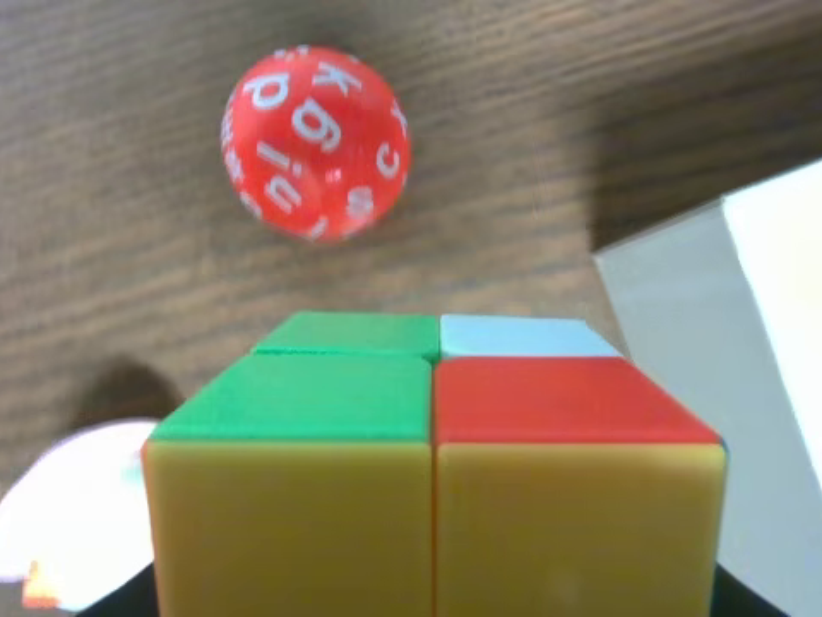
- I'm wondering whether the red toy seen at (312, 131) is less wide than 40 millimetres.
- no
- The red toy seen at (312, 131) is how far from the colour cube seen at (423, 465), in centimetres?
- Somewhere around 13.3 centimetres.
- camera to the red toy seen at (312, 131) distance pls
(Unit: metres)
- It's 0.164 metres away.
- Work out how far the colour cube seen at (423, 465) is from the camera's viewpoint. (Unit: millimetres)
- Depth: 54 millimetres.
